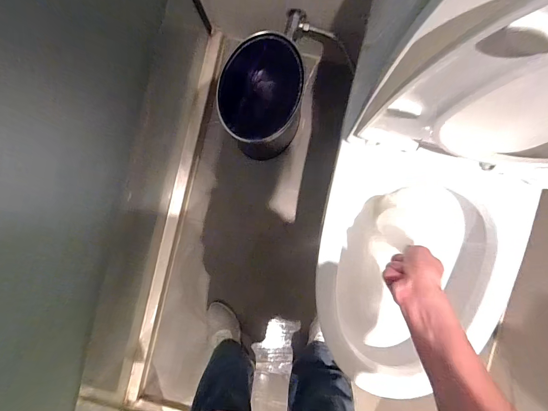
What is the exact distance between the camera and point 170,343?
0.978 metres

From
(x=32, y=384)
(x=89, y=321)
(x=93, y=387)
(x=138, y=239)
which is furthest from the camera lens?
(x=93, y=387)

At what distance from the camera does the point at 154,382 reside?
39.77 inches

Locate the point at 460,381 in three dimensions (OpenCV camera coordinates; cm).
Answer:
(19.4, 18.4, 32.3)

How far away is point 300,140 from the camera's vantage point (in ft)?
3.121

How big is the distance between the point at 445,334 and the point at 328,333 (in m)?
0.256

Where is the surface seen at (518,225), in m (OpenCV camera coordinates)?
(0.447, 0.036, 0.566)

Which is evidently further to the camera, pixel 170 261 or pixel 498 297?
pixel 170 261

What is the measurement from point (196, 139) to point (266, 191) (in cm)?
26.8

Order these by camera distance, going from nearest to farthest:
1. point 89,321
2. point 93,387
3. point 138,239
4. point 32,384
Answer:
point 32,384
point 89,321
point 138,239
point 93,387

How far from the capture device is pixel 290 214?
0.975 m

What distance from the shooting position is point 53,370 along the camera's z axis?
584 mm

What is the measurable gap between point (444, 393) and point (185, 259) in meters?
0.801

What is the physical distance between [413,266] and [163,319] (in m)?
0.828

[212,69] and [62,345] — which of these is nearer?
[62,345]

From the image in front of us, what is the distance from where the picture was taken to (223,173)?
981 mm

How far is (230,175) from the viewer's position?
984mm

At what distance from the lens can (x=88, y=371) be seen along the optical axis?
39.41 inches

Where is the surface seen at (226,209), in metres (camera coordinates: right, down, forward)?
(-0.153, 0.014, 0.998)

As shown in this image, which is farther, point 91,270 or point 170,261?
point 170,261

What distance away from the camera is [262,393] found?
3.151 ft

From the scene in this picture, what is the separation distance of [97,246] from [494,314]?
77.5 centimetres

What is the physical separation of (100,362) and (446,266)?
1054 mm
